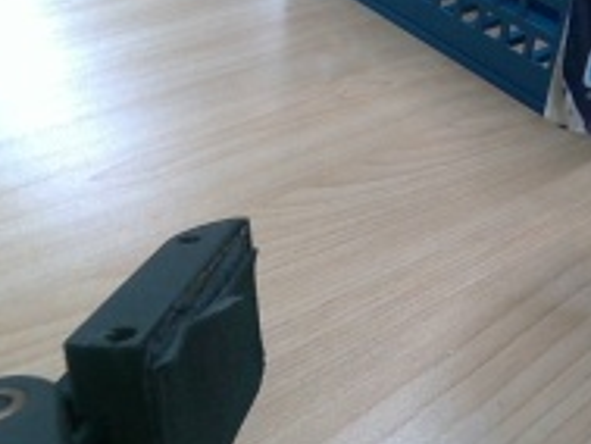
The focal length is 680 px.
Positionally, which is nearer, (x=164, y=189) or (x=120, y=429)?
(x=120, y=429)

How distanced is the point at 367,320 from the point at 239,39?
214mm

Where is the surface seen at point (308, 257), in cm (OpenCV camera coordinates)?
(0.6, 1.4, 26.0)

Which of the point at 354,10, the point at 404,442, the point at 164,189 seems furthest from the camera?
the point at 354,10

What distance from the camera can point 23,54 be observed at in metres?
0.379

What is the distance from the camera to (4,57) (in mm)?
377

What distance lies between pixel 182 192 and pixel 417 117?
11.9cm

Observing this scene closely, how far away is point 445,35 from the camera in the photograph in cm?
37.6

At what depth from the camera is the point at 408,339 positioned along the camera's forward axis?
227 mm

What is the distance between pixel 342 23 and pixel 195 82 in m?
0.104

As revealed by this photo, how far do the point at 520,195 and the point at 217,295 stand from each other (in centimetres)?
22.2

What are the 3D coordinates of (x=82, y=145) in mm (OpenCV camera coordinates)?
(-89, -32, 318)

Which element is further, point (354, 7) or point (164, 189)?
point (354, 7)

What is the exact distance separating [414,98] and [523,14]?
0.067 meters

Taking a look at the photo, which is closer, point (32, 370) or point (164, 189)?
point (32, 370)

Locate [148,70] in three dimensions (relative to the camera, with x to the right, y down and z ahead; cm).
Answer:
(-7.0, -7.5, 36.7)

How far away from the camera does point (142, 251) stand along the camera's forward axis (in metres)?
0.266

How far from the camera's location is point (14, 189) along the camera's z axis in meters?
0.295

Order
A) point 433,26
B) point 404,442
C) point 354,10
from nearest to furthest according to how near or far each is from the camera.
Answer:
point 404,442
point 433,26
point 354,10

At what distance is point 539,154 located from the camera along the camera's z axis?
12.09 inches

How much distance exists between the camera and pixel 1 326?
0.788ft

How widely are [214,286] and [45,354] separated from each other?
157 millimetres

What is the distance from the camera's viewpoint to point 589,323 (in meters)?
0.228
